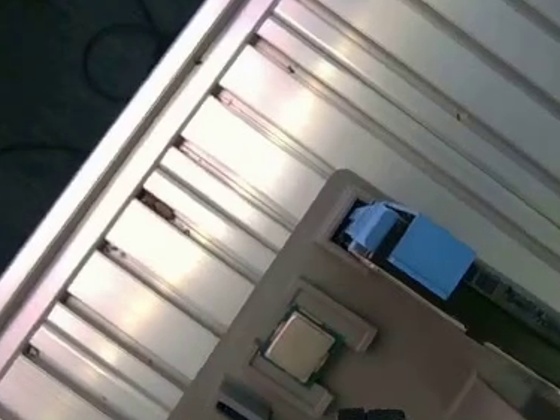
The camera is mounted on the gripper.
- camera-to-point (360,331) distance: 35.3 cm
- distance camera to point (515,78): 36.6 cm
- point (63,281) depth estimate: 37.9 cm
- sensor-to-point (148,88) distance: 37.7 cm
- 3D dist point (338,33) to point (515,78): 11.7 cm
